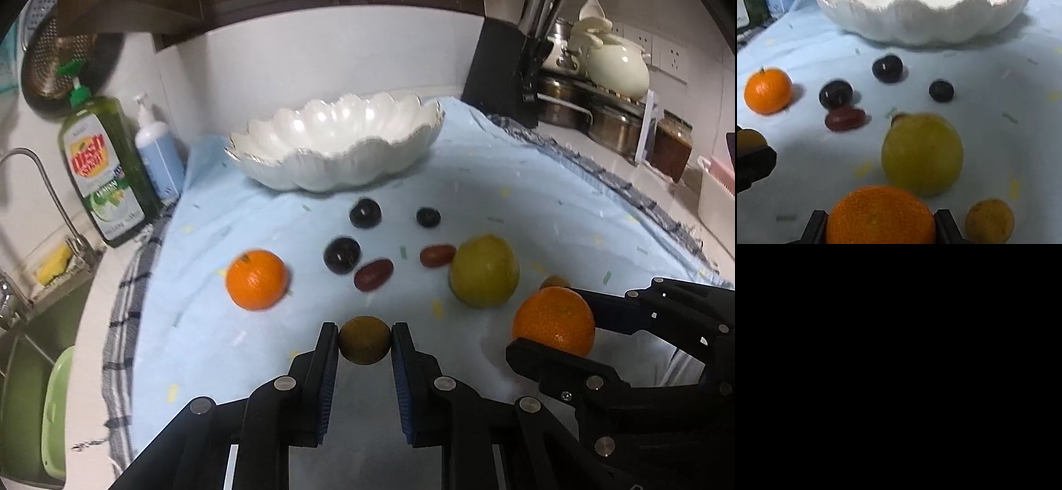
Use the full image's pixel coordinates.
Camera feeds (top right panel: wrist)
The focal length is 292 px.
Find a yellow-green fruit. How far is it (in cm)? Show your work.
Pixel: (922, 154)
Edge pixels: (884, 138), (962, 169)
Apparent span = sqrt((962 - 884)^2 + (169 - 138)^2) = 84 px
True span: about 4.8 cm
Depth = focal length * true span / apparent span = 292 * 4.8 / 84 = 16.7 cm
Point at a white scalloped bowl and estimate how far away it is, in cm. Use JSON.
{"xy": [924, 21], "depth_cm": 25.8}
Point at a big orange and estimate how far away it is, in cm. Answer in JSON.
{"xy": [880, 237], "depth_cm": 9.5}
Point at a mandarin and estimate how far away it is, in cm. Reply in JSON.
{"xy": [768, 90], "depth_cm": 24.1}
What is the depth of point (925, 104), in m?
0.238
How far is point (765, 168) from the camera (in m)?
0.148
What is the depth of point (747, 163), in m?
0.136
